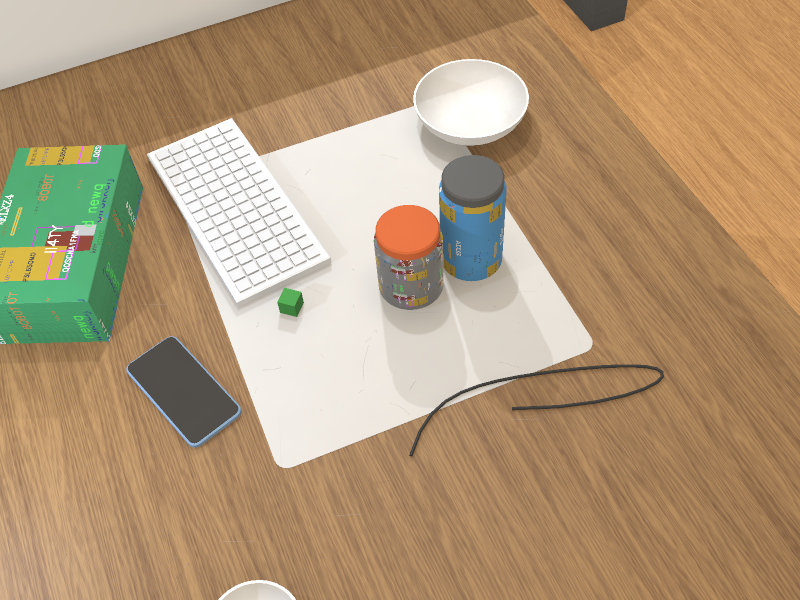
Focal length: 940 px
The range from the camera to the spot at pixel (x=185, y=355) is 1.108 meters.
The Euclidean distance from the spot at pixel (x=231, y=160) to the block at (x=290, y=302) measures 0.265 meters.
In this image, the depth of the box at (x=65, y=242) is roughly 1.120 meters.
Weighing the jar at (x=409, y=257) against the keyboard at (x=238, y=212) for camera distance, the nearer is the jar.
